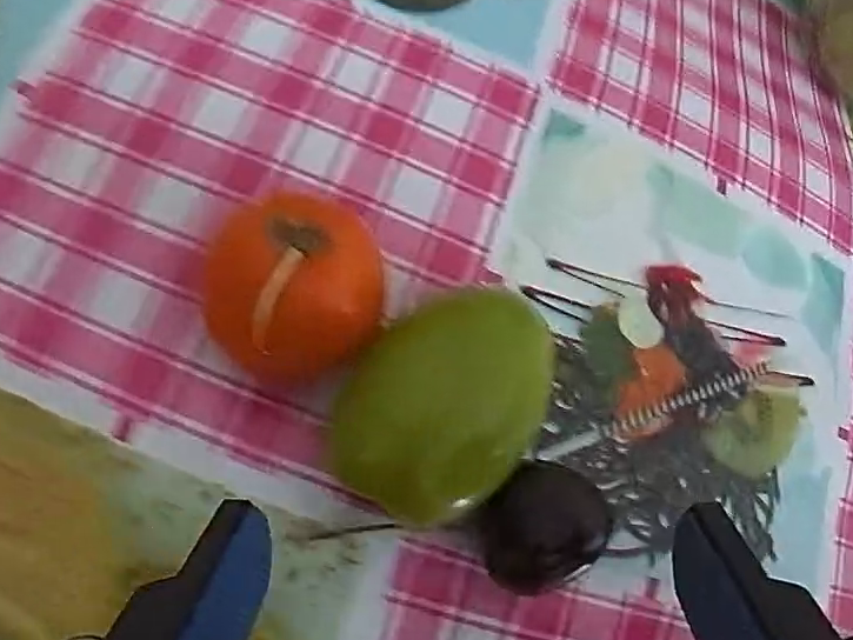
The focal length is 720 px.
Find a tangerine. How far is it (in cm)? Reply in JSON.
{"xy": [295, 270], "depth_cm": 12.6}
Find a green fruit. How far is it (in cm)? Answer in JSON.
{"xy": [440, 408], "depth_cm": 12.7}
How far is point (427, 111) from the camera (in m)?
0.184
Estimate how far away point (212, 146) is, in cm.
16.2
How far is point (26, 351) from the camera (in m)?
0.132
